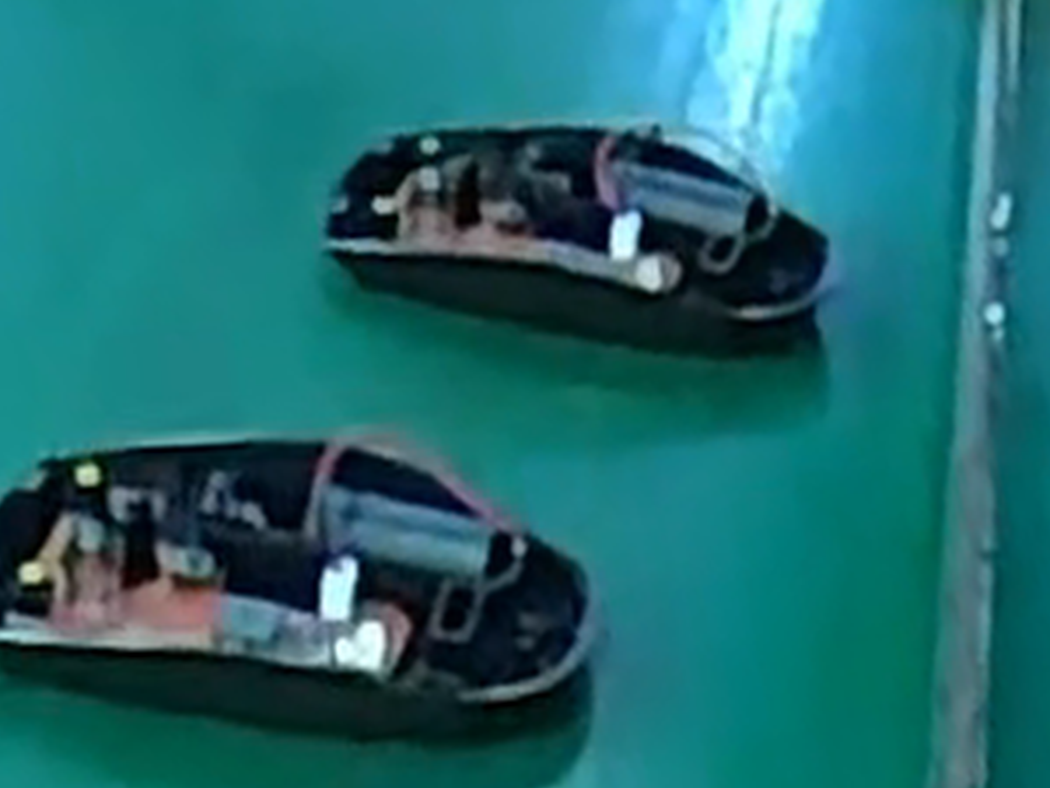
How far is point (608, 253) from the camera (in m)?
0.559
